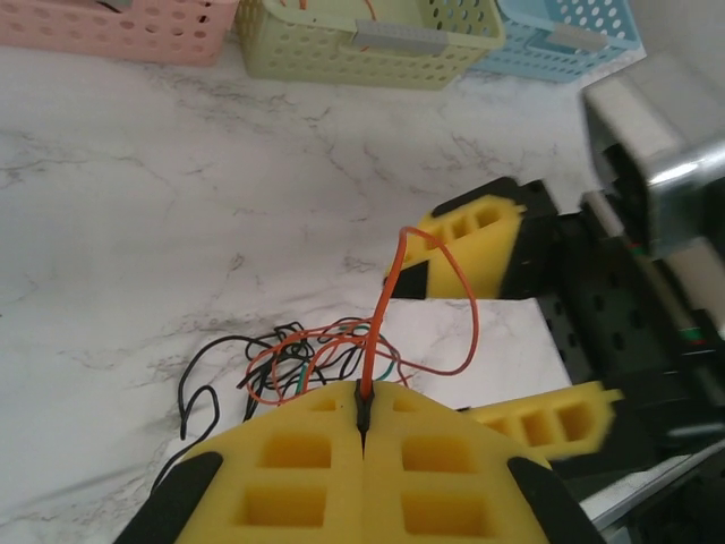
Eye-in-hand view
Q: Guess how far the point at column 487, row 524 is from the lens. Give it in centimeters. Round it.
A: 6 centimeters
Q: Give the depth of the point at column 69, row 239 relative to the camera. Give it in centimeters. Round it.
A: 27 centimeters
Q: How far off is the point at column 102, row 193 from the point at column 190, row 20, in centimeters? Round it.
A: 12 centimeters
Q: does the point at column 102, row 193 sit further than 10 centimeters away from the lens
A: yes
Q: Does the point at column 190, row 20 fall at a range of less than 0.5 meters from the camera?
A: yes
